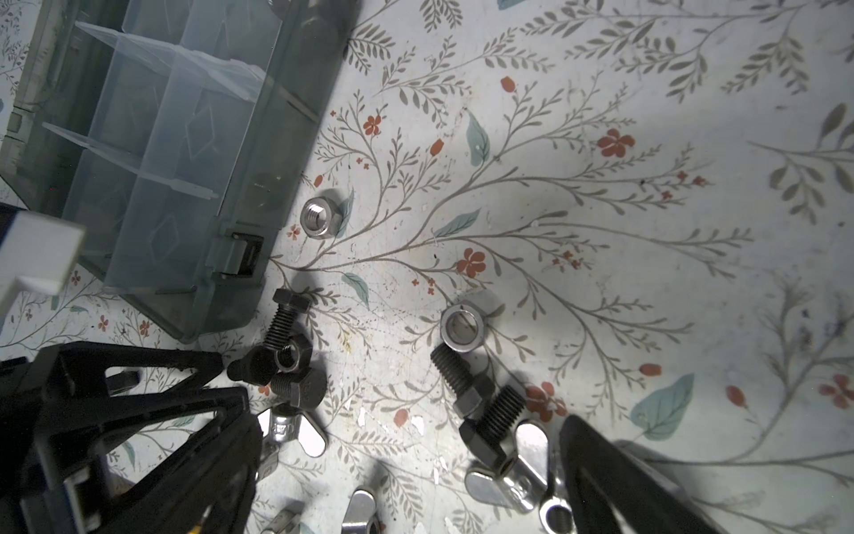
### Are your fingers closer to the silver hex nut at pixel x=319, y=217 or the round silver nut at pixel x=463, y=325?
The round silver nut

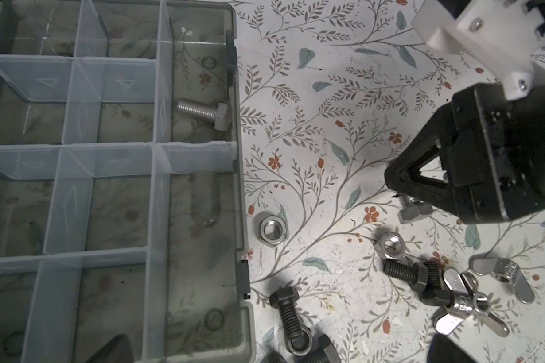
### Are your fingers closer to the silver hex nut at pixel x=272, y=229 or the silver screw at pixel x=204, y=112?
The silver hex nut

